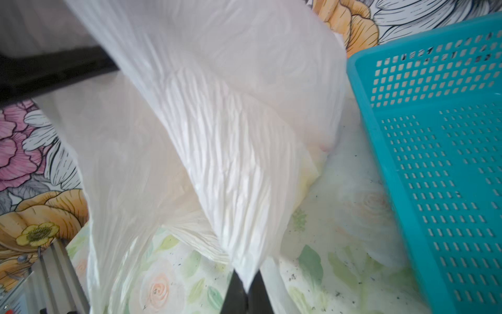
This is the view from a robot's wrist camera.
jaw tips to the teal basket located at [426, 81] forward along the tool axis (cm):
24.6
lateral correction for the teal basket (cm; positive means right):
29.3
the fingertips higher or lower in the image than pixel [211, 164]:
lower
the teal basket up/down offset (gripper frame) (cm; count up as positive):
7.5
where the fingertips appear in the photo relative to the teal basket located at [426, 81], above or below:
below
